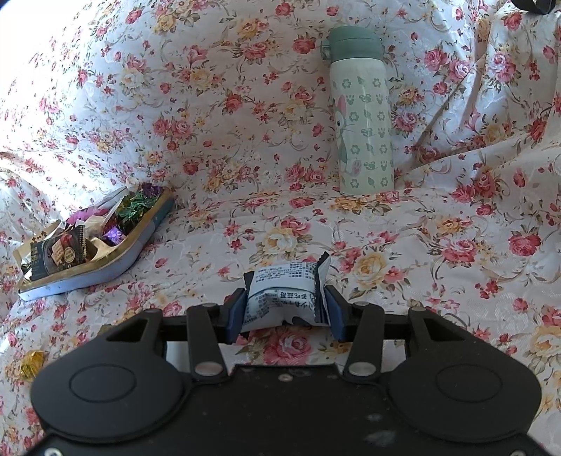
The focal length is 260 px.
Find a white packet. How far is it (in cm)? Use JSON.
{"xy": [287, 292], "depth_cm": 12.3}
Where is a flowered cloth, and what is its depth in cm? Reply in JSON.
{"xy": [205, 99], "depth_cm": 29.2}
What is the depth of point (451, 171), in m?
0.219
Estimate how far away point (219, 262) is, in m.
0.228
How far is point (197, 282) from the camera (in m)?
0.212
